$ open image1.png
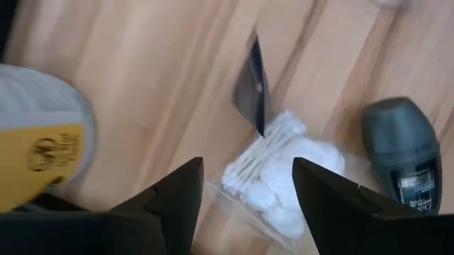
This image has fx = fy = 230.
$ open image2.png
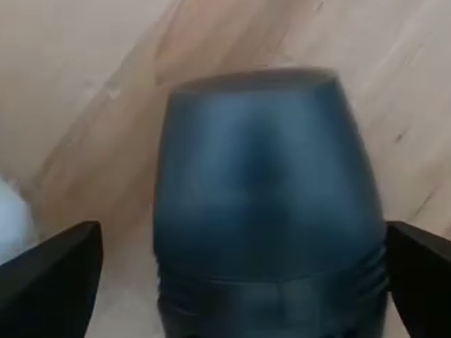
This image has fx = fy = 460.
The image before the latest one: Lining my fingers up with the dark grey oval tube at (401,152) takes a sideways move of 11.3cm right.
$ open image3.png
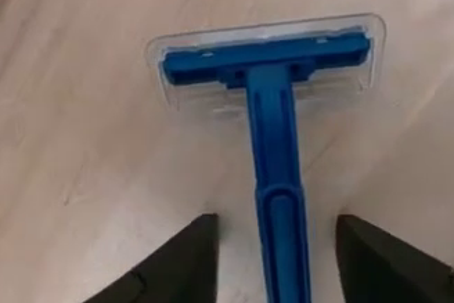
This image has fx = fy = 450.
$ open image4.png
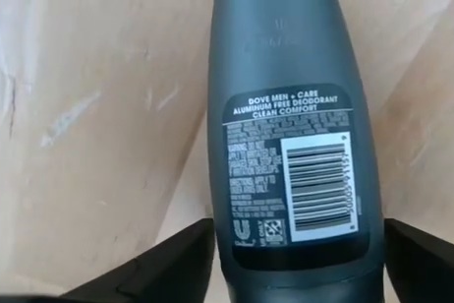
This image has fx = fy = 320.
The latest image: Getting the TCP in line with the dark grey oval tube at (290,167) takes 0.6cm left and 3.5cm up.
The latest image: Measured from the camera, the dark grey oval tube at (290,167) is 6.6cm away.
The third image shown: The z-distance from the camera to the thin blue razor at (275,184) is 8.5cm.
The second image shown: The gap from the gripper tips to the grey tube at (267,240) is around 3.2cm.
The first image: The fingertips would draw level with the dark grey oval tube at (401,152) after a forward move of 5.2cm.
